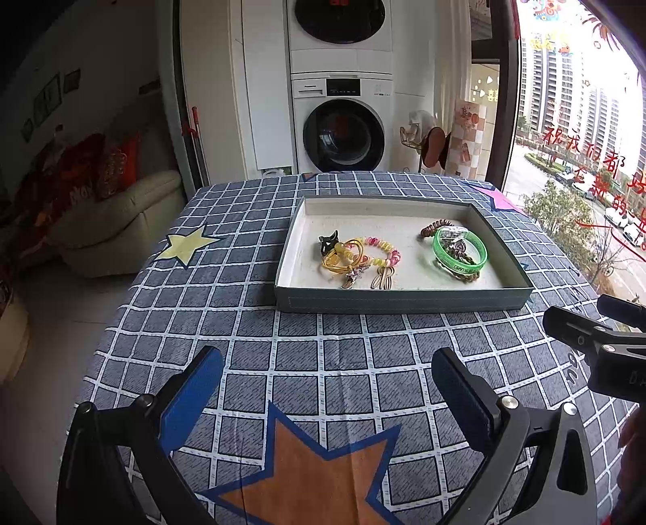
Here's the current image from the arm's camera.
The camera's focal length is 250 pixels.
As for pixel (231,288) and pixel (334,135), the farther away is pixel (334,135).
As for pixel (487,217) and pixel (303,81), the farther away is pixel (303,81).
As for pixel (301,372) and pixel (445,104), the farther away is pixel (445,104).
In camera coordinates, pixel (426,210) has a depth of 38 cm.
Pixel (231,288) lies at a distance from pixel (426,210) of about 32 cm.
A straight line from pixel (301,372) to pixel (487,217) would be 43 cm long.
The vector from pixel (303,81) to pixel (445,104) has a length of 85 cm.
